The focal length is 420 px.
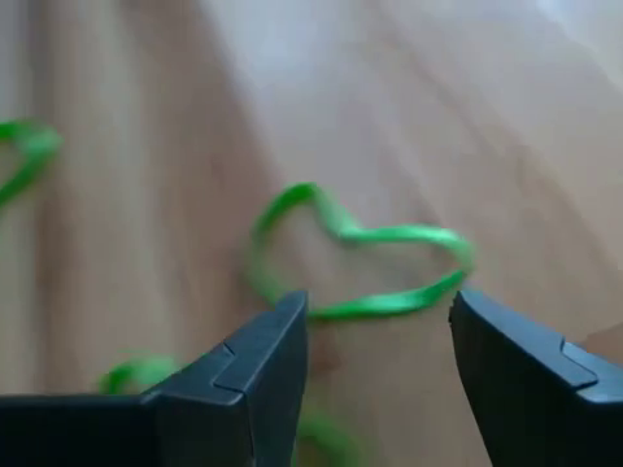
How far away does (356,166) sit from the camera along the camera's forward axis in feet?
0.49

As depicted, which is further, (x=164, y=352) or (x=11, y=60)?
(x=11, y=60)

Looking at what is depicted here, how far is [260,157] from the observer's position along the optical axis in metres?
0.16

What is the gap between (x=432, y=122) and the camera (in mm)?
156

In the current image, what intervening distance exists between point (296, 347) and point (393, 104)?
111mm

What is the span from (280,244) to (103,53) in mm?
129

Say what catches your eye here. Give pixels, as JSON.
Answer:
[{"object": "green band", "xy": [357, 265]}]

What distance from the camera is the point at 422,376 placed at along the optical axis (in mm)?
116

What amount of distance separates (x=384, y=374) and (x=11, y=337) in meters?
0.12

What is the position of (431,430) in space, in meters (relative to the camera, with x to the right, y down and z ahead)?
(0.032, 0.052, 0.109)

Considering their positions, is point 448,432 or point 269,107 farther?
point 269,107

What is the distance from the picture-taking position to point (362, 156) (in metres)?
0.15

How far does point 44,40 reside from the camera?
0.20 m

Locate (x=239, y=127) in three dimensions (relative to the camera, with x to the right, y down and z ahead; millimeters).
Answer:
(-27, -41, 165)

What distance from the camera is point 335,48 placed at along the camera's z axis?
179 millimetres

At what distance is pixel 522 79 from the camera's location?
16.0cm

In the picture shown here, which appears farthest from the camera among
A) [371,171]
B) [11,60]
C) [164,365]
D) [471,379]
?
[11,60]
